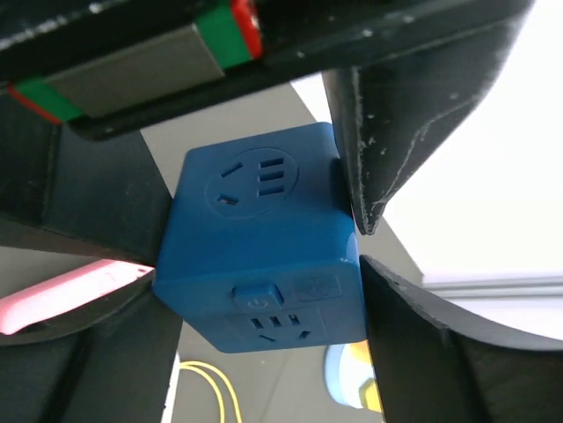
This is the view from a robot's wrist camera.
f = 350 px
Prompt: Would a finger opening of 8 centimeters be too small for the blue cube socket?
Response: No.

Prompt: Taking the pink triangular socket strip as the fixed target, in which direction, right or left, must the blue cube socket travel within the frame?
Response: left

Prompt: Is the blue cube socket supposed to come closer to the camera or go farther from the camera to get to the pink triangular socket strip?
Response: farther

